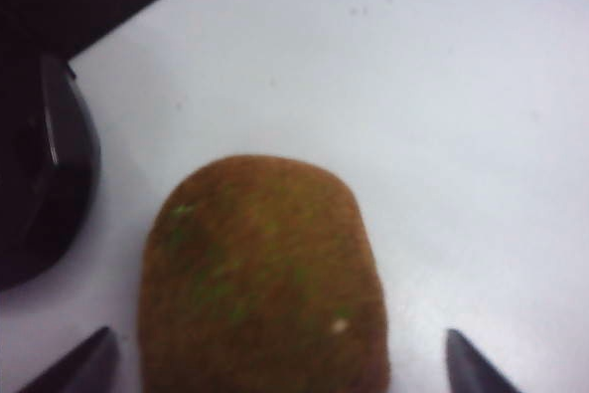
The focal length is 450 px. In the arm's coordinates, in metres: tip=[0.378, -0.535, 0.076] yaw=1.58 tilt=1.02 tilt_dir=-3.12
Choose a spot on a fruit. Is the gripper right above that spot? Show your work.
Fruit: at (263, 275)
Going straight down, the gripper lands at: (277, 336)
Gap right in the image ≈ -0.002 m
Gap up in the image ≈ 0.009 m
Image right, in the arm's axes = (cos(yaw), sin(yaw)) = (cos(1.58), sin(1.58)) = (-0.009, 1.000)
Image up, in the arm's axes = (-sin(yaw), cos(yaw)) = (-1.000, -0.009)
Move = gap right × image right + gap up × image up = -0.002 × (-0.009, 1.000) + 0.009 × (-1.000, -0.009) = (-0.009, -0.002) m
New position = tip + move = (0.378, -0.535) + (-0.009, -0.002) = (0.369, -0.537) m
Distance to move = √((-0.009)² + (-0.002)²) = 0.009 m
Lined up (within 0.02 m)? 0.009 < 0.02, so yes
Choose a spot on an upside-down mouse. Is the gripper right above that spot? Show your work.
Upside-down mouse: at (45, 185)
Going straight down, the gripper lands at: (277, 336)
Gap right in the image ≈ -0.056 m
Gap up in the image ≈ 0.031 m
Image right, in the arm's axes = (cos(yaw), sin(yaw)) = (cos(1.58), sin(1.58)) = (-0.009, 1.000)
Image up, in the arm's axes = (-sin(yaw), cos(yaw)) = (-1.000, -0.009)
Move = gap right × image right + gap up × image up = -0.056 × (-0.009, 1.000) + 0.031 × (-1.000, -0.009) = (-0.030, -0.056) m
New position = tip + move = (0.378, -0.535) + (-0.030, -0.056) = (0.348, -0.591) m
Distance to move = √((-0.030)² + (-0.056)²) = 0.064 m
Lined up (within 0.02 m)? 0.064 ≥ 0.02, so no
